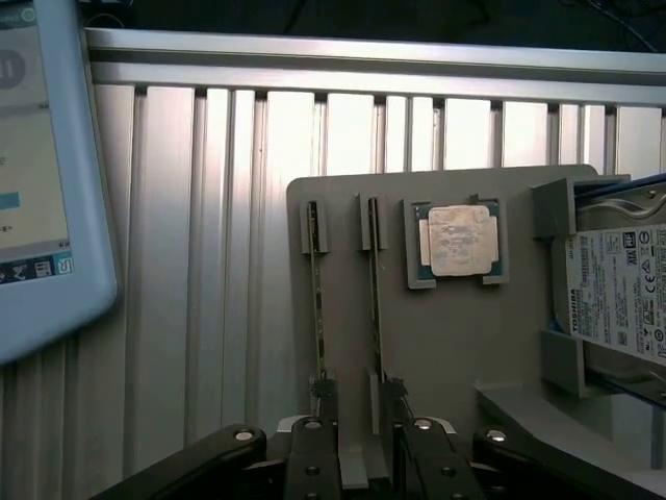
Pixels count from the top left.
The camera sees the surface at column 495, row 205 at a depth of 25.6 cm.
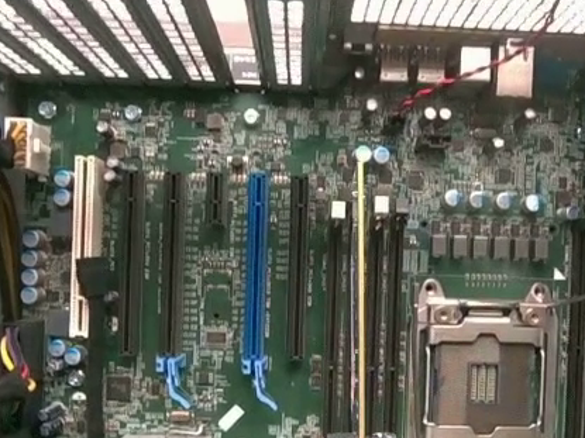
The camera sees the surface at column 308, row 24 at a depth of 20.6 cm.
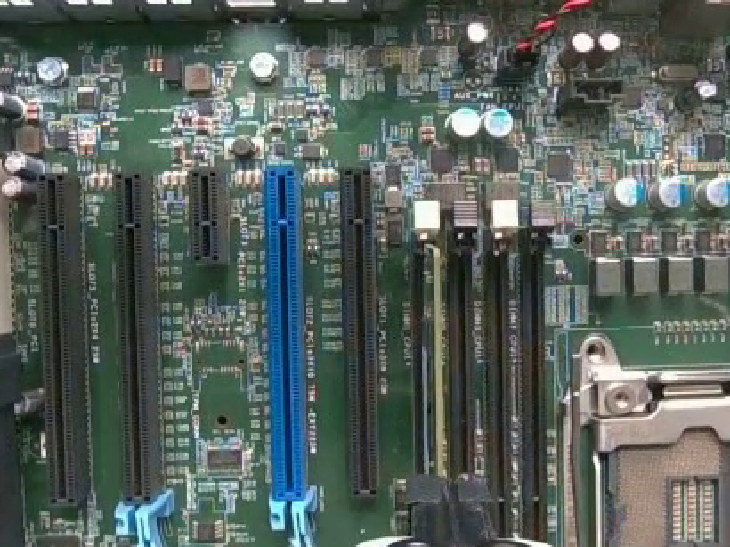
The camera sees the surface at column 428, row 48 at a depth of 19.6 cm.
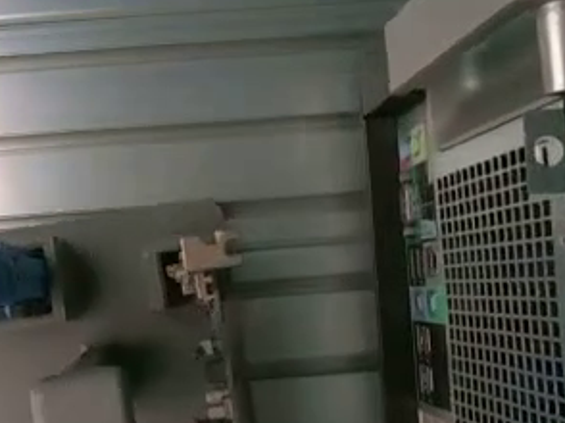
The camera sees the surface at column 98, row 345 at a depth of 34.5 cm.
